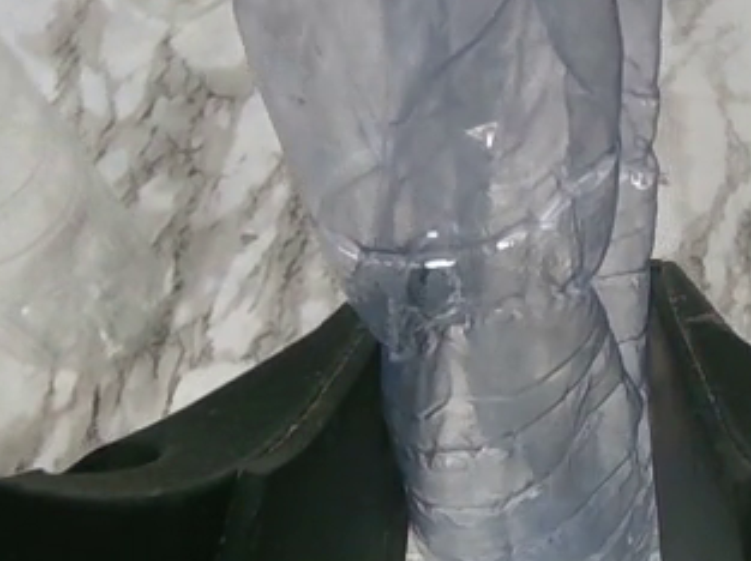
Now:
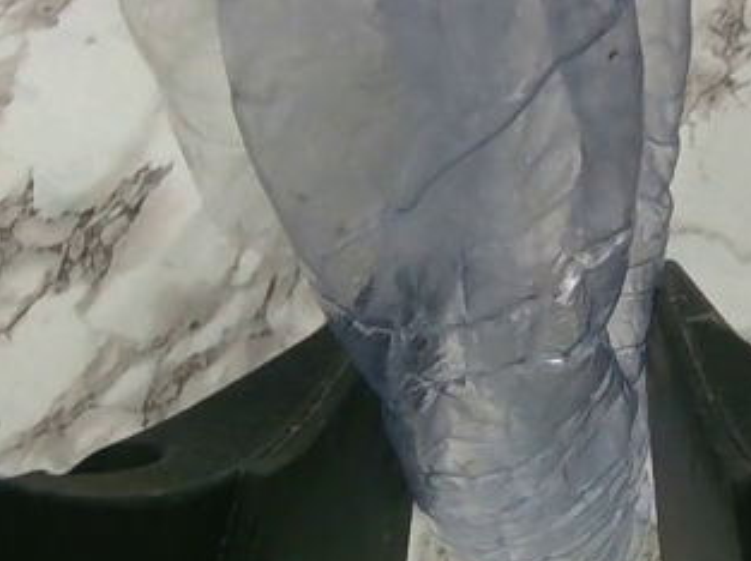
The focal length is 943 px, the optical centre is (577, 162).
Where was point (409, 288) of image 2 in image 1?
moved
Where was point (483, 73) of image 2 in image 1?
moved
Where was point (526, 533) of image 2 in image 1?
moved
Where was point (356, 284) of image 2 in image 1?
moved
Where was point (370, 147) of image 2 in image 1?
moved
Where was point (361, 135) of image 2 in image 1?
moved
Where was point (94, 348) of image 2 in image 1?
out of view
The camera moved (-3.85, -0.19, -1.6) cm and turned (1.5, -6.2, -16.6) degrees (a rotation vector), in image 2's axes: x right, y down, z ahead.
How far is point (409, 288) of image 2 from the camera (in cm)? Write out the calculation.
In image 1: it moved, so can't triangulate
Estimated depth ≈ 9.3 cm
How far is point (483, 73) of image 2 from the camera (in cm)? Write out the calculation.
In image 1: it moved, so can't triangulate
Estimated depth ≈ 8.2 cm
